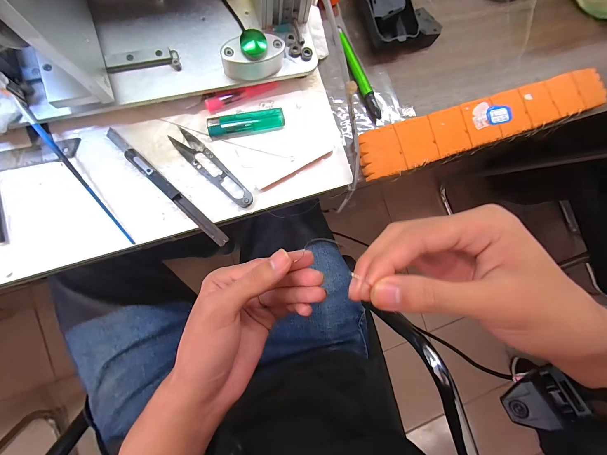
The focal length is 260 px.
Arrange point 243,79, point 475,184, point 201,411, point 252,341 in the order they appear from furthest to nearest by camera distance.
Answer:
point 475,184, point 243,79, point 252,341, point 201,411

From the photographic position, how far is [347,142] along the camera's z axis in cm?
29.6

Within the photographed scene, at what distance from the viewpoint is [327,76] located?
0.298 m

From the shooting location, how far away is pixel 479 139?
12.11 inches

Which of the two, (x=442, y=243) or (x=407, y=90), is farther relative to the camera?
(x=407, y=90)

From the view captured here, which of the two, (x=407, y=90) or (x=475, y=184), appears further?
(x=475, y=184)

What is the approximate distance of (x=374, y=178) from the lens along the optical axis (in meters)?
0.287

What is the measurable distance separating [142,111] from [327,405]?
377 mm

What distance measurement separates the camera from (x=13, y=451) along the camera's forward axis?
878mm

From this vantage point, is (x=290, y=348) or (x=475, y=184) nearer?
(x=290, y=348)

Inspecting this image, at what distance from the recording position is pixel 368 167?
0.934ft

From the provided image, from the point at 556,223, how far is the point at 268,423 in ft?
4.157

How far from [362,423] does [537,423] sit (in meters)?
0.174

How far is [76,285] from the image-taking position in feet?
1.139

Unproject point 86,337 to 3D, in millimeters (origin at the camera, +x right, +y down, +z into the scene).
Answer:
(-285, 145, 346)

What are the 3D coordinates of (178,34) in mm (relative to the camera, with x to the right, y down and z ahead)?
(-120, -185, 251)

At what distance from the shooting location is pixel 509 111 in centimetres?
31.4

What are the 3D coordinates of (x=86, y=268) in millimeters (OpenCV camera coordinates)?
(-289, 55, 349)

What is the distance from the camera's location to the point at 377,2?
0.942ft

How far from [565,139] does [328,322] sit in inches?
30.51

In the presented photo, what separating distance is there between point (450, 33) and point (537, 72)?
130mm

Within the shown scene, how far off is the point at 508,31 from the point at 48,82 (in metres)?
0.509

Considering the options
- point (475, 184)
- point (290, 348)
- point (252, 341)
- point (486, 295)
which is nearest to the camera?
point (486, 295)
